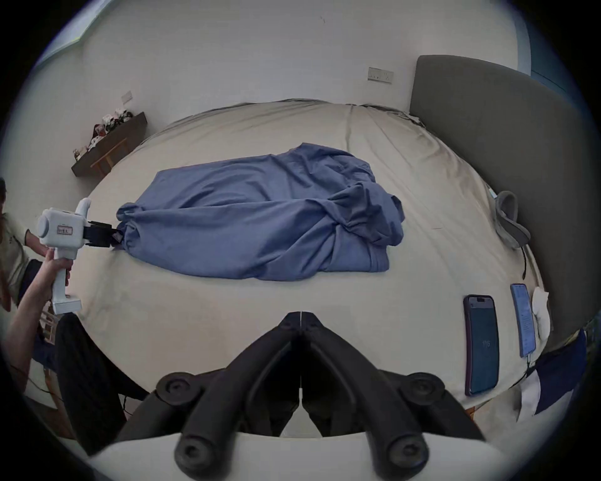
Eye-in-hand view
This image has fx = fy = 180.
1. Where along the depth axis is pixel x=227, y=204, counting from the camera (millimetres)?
333 mm
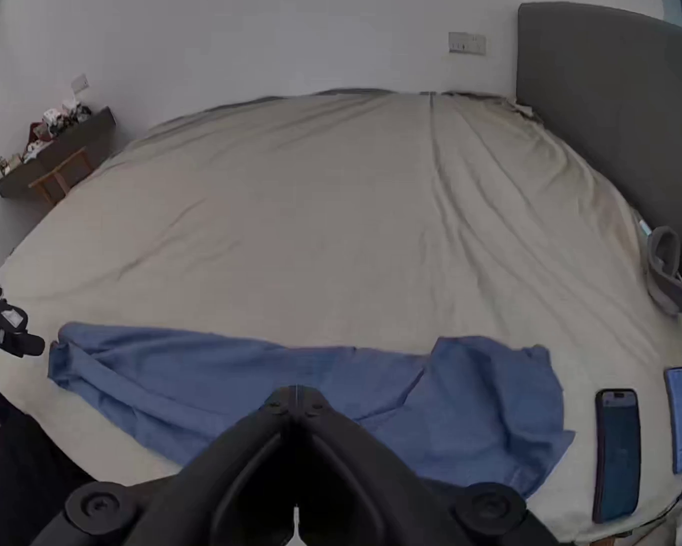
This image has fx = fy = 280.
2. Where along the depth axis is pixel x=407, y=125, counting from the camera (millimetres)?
791 mm
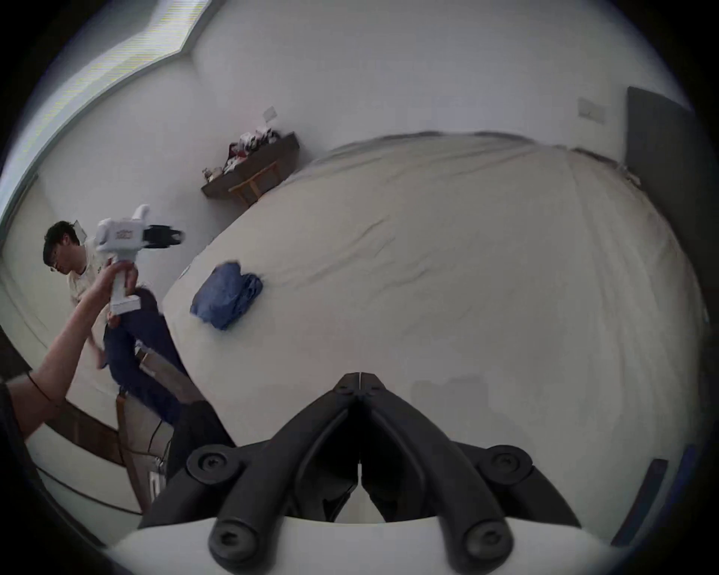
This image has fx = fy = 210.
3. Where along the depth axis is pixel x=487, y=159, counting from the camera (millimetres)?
607 mm
